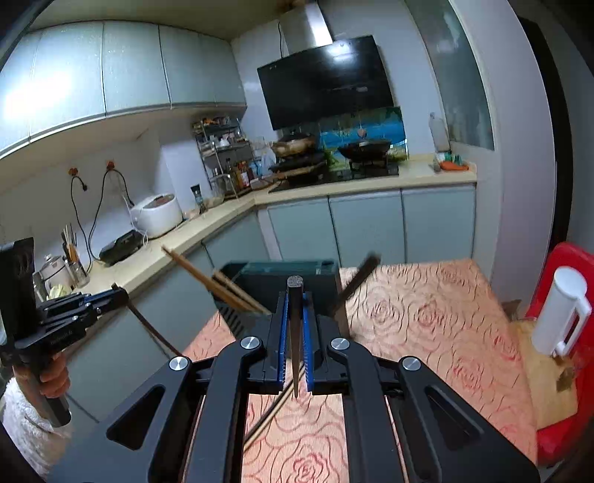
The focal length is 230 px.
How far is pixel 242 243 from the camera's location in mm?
1215

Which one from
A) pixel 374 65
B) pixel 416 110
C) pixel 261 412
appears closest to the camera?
pixel 261 412

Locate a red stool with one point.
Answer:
(558, 437)

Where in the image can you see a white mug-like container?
(556, 315)

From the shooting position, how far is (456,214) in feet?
2.93

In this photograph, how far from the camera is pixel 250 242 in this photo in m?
1.27

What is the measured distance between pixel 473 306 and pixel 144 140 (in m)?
1.74

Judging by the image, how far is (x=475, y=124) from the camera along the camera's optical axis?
2.173ft

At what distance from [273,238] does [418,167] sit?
95.0 cm

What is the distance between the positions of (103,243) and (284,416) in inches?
54.22

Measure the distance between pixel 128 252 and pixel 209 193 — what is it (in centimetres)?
73.1

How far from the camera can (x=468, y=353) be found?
0.26m

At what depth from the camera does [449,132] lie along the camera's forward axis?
42.70 inches

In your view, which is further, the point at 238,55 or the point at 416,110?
the point at 238,55

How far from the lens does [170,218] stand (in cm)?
111.1

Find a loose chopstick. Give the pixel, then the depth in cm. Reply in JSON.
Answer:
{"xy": [273, 412], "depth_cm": 27.6}

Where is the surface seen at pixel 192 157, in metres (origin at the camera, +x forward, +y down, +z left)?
(1.348, -0.578, 0.686)

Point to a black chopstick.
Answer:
(295, 334)

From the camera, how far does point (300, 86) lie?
127.0cm

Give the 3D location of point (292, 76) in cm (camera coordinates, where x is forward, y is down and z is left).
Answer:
(124.7, -112.7, 1.5)

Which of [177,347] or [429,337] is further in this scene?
[177,347]
